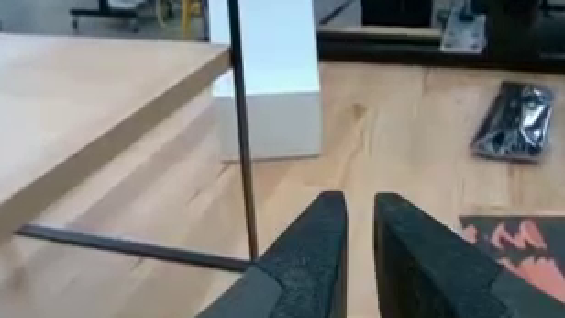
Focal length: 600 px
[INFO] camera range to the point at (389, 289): 9.0 centimeters
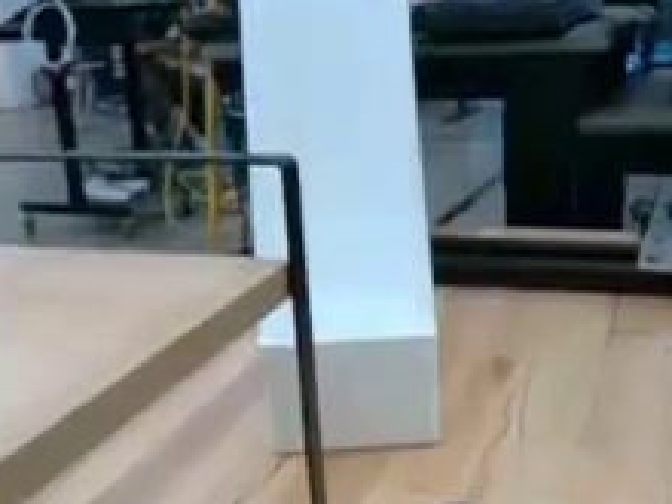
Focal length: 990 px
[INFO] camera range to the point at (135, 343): 26.4 centimeters
